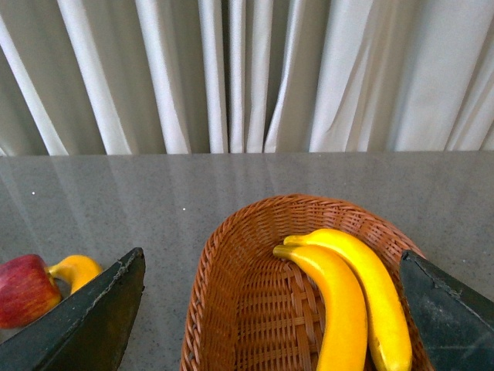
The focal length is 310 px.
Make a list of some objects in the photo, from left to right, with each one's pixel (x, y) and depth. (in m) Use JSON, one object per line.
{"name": "red apple", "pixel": [28, 292], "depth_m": 0.309}
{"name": "white curtain", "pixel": [77, 76], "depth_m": 0.625}
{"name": "yellow banana", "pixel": [77, 270], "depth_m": 0.358}
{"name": "brown wicker basket", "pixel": [250, 308], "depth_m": 0.335}
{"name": "yellow banana", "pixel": [344, 344], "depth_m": 0.256}
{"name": "yellow banana", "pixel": [390, 346], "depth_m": 0.265}

